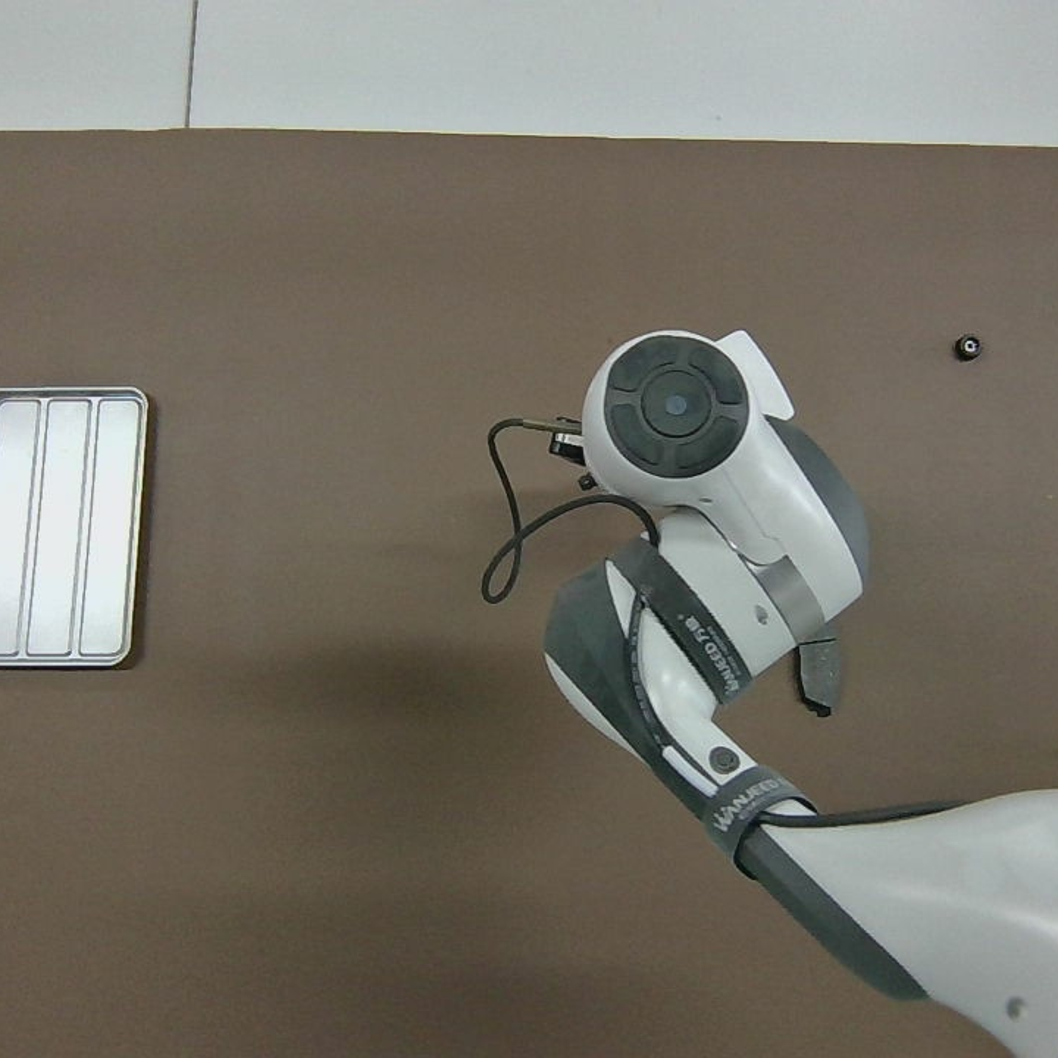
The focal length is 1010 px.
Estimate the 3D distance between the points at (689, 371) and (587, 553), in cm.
41.8
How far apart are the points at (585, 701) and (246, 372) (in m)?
0.54
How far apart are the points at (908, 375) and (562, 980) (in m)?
0.60
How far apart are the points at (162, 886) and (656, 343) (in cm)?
63.9
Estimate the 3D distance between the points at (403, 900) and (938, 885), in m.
0.55
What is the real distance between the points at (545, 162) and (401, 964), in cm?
71.2
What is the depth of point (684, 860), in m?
0.85
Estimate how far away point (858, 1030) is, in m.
0.82
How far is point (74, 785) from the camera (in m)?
0.84
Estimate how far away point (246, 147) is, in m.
0.93
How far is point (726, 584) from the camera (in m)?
0.50
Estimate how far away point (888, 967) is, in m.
0.41
